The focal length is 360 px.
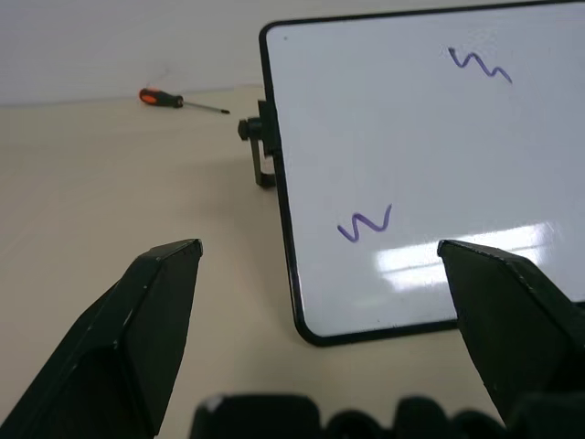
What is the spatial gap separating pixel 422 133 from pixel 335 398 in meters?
0.159

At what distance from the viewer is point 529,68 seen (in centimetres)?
24.3

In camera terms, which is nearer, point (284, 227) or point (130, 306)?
point (130, 306)

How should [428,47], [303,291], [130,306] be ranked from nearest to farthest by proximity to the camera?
[130,306] < [303,291] < [428,47]

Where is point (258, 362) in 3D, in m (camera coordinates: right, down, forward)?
(-0.018, 0.073, 0.186)

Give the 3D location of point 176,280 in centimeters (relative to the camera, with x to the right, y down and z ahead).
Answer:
(-2.7, 1.4, 8.4)

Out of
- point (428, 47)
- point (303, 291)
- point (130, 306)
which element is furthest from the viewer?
point (428, 47)

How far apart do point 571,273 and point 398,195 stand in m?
0.106

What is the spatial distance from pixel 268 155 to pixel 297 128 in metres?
0.025

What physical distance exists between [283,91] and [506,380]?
0.648ft

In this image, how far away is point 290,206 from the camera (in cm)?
20.7

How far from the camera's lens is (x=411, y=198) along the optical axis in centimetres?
21.0

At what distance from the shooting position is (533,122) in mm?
231

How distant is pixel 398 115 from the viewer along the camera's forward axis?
225 millimetres

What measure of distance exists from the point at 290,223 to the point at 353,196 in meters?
0.040

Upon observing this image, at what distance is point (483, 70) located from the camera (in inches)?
9.45

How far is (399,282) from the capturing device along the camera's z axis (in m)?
0.196

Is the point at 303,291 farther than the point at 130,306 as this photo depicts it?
Yes

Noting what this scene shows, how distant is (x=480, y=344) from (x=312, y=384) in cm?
11.0

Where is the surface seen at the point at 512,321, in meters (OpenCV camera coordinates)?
(0.044, 0.020, 0.072)

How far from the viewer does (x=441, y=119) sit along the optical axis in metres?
0.227

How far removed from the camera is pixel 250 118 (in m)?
0.214

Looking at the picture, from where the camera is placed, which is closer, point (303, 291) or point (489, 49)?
point (303, 291)
